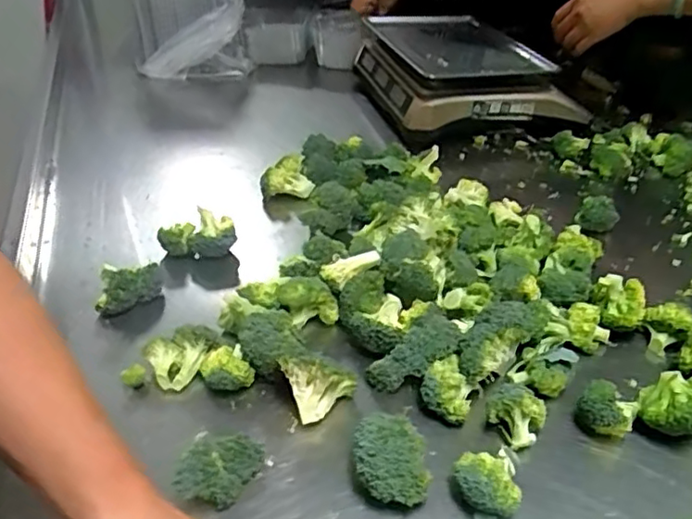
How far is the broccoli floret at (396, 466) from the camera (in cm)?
47.2
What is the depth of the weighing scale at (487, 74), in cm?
110.1
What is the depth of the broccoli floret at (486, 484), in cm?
47.4
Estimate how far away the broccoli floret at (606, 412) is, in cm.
53.8
